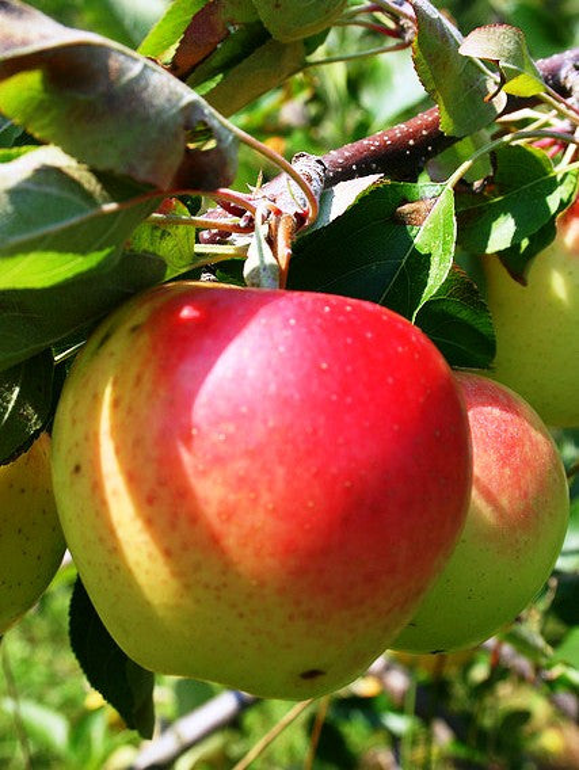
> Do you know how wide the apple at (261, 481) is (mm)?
I'd estimate 75mm.
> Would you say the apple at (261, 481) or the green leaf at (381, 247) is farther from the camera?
The green leaf sits farther back.
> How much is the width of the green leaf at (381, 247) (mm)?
roughly 38mm
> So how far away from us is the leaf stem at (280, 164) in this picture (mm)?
The leaf stem at (280, 164) sits about 297mm away.
